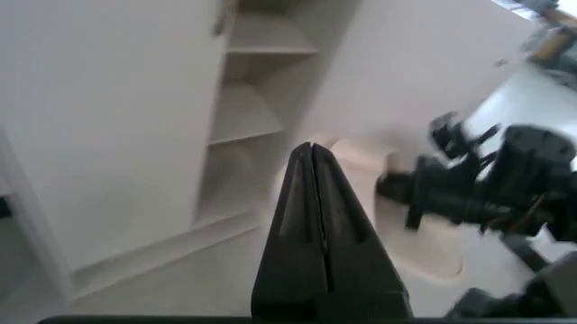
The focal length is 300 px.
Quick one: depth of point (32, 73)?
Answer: 31.8 centimeters
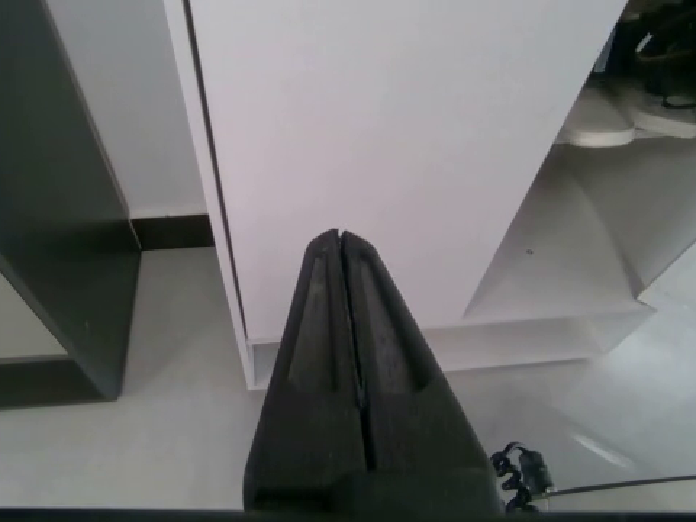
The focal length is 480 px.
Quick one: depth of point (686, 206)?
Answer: 56.6 centimeters
